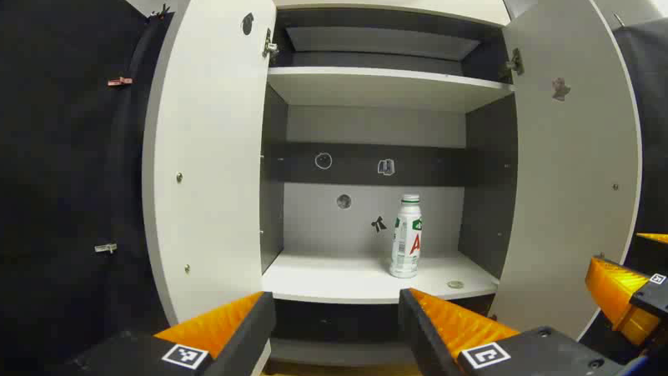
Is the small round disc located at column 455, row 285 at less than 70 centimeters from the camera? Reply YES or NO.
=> YES
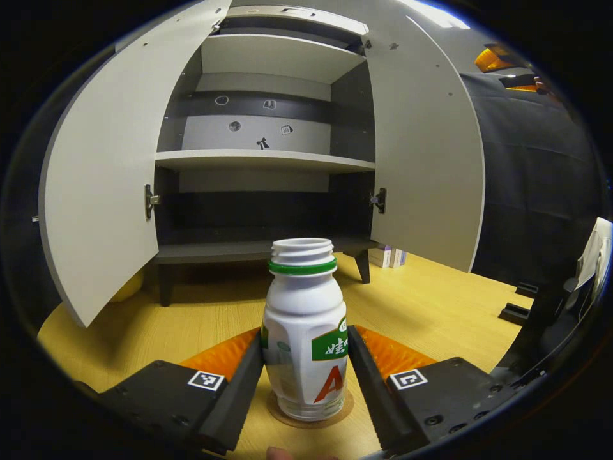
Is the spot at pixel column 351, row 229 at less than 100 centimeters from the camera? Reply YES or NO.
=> YES
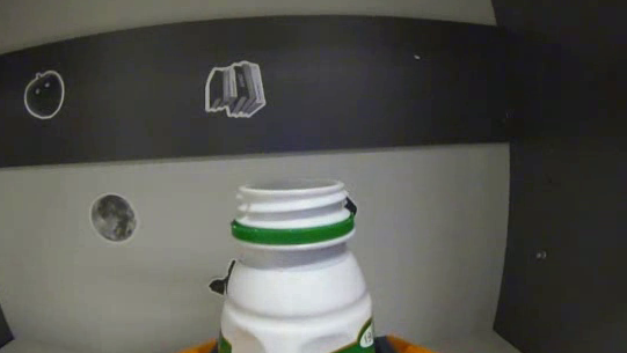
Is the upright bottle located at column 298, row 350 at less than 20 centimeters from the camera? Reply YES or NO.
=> YES
